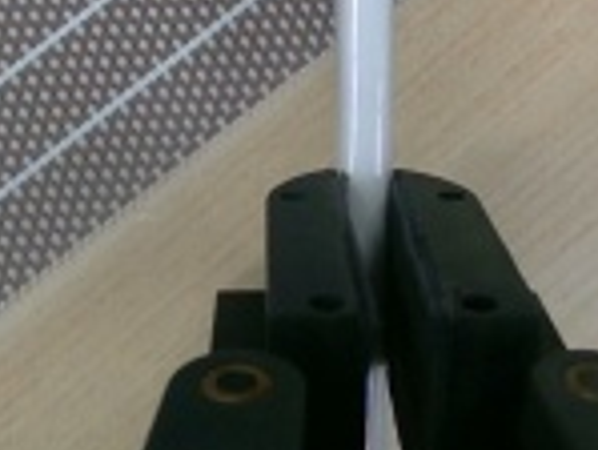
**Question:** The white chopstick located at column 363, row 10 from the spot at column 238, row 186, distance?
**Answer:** 4.2cm

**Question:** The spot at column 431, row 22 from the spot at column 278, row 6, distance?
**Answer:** 2.3cm

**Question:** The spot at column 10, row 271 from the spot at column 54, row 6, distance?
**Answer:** 3.9cm

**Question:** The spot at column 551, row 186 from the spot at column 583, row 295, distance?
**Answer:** 1.8cm

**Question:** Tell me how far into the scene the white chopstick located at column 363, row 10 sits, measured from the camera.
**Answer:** 9.4cm

